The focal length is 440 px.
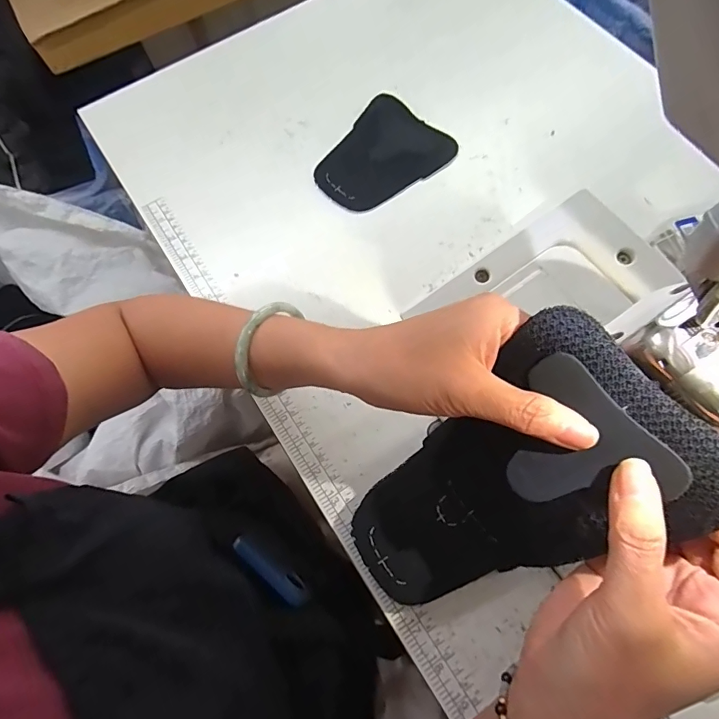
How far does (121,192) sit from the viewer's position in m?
0.67

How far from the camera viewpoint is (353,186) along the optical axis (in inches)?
16.93

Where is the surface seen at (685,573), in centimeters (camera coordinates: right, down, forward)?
(13.8, 9.0, 18.7)

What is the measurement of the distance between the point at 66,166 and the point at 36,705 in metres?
0.84

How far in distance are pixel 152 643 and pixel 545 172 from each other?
47.7 centimetres

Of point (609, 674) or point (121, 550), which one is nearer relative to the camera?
point (609, 674)

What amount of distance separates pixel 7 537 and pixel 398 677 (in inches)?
15.17

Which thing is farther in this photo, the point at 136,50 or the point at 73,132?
the point at 73,132

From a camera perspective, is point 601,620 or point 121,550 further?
point 121,550

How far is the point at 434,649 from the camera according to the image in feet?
0.99

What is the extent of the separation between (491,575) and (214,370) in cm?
24.6

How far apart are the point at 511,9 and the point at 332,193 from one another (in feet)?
0.96

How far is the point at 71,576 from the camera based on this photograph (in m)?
0.19

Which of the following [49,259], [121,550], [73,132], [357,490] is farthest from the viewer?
[73,132]

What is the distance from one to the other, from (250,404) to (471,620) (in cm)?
38.3

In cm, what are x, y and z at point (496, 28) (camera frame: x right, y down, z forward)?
(14.8, -35.7, 47.6)

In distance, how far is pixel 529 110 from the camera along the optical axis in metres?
0.46

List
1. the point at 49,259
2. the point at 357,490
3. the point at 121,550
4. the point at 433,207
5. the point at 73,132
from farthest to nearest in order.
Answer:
the point at 73,132 → the point at 49,259 → the point at 433,207 → the point at 357,490 → the point at 121,550

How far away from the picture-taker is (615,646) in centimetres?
16.2

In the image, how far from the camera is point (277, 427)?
1.176 feet

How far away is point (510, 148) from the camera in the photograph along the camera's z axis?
0.44m

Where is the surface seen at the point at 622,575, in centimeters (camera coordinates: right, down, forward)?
(10.0, 8.2, 16.7)

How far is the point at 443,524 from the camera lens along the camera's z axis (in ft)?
1.00
